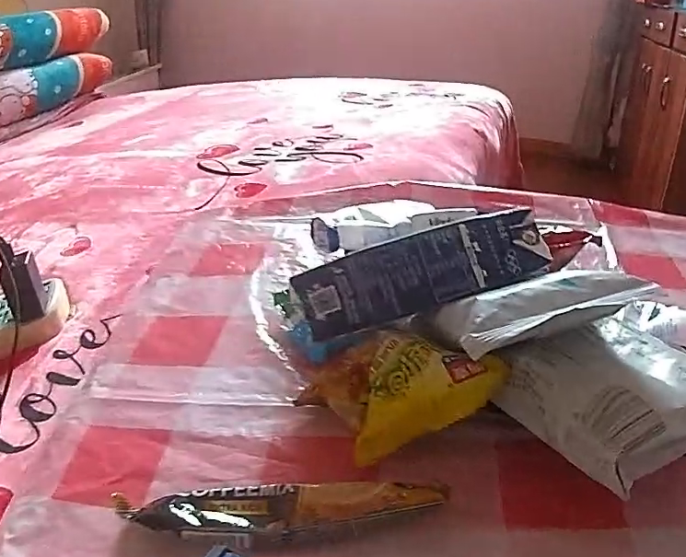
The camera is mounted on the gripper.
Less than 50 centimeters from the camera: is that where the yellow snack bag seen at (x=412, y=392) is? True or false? True
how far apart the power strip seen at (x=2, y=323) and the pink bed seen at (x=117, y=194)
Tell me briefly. Close to 40.8 centimeters.
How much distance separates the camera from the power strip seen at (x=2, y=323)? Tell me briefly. About 57.1 centimeters.
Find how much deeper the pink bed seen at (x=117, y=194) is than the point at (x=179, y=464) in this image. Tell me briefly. Roughly 66.7 centimeters farther from the camera.
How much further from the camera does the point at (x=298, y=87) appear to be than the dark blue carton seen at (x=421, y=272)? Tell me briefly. About 141.0 centimeters.
